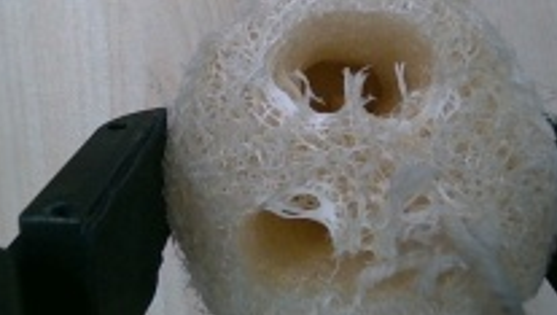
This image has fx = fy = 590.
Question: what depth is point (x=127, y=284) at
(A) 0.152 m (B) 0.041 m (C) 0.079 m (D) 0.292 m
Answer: (C) 0.079 m

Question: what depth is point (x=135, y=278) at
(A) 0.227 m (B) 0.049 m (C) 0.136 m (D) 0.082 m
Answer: (D) 0.082 m

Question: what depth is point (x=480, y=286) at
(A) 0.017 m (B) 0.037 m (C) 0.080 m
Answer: (C) 0.080 m

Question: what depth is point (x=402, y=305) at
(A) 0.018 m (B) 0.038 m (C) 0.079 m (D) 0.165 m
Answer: (C) 0.079 m

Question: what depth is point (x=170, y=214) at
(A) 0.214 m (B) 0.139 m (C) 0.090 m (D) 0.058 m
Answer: (C) 0.090 m

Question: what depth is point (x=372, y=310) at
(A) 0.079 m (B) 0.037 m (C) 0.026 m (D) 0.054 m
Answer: (A) 0.079 m

